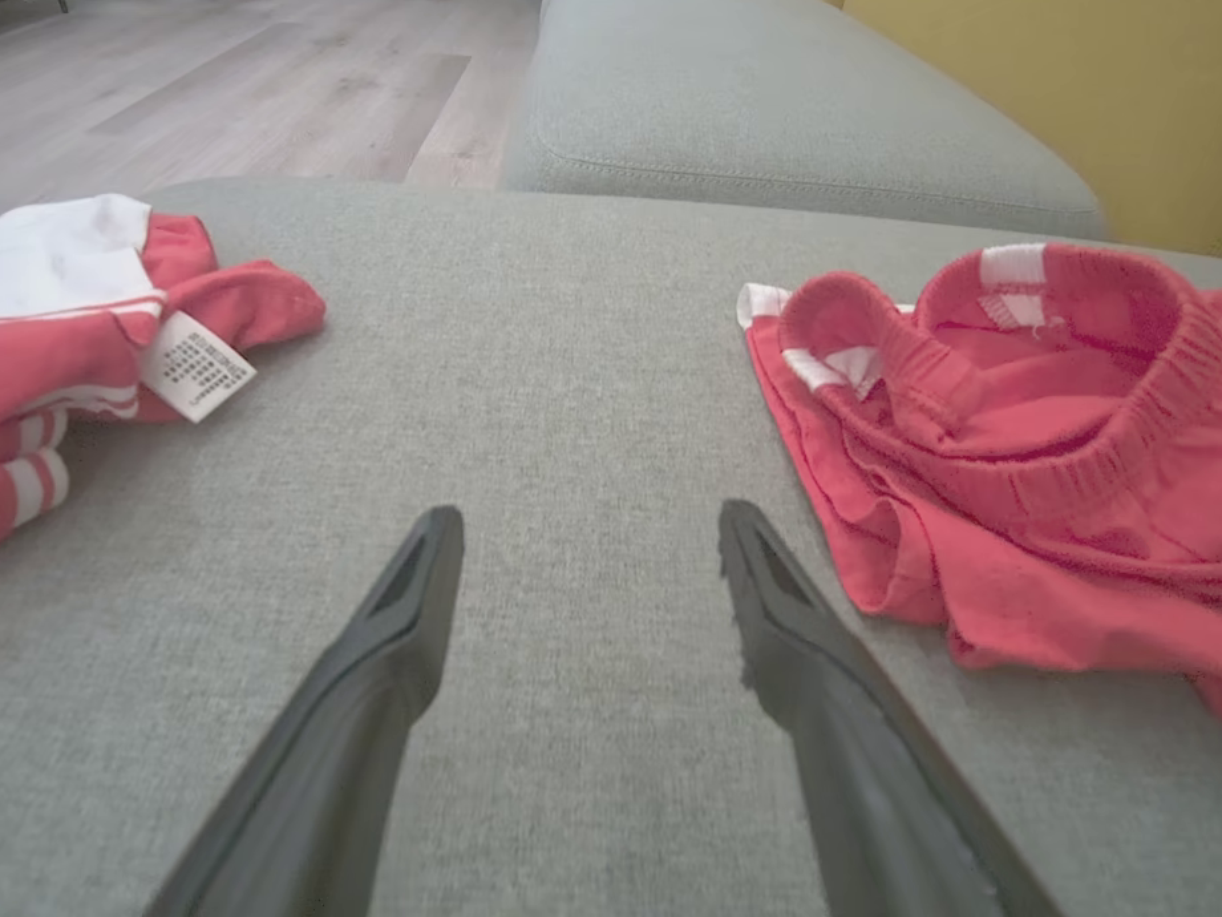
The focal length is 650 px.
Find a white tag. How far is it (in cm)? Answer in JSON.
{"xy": [195, 370], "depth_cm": 19.9}
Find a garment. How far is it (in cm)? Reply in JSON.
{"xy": [1099, 500], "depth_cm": 15.4}
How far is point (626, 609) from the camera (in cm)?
16.8
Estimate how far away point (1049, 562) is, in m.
0.158
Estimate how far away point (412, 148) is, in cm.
141.9
